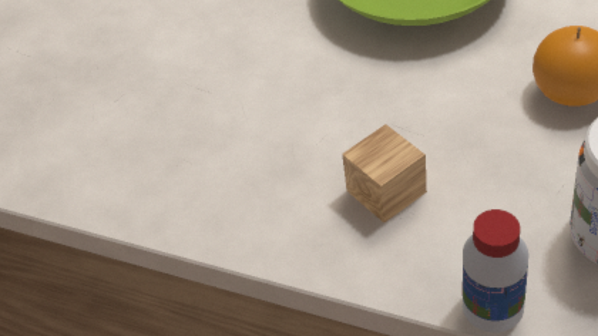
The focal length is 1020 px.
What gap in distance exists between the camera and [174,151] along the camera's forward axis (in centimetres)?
87.7

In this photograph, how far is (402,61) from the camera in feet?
3.01

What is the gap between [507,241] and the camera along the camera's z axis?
2.179 ft

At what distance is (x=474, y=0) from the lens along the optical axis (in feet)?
3.10

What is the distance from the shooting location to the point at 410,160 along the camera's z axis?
2.564 feet
